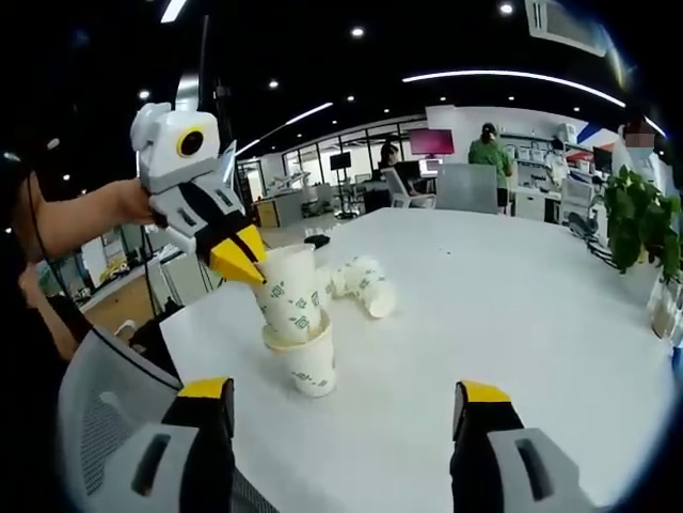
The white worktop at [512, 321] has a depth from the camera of 276 millimeters.
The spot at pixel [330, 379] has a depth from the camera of 231 millimeters.
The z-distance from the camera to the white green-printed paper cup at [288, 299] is 185 millimeters.
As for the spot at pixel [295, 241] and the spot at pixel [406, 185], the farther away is the spot at pixel [295, 241].
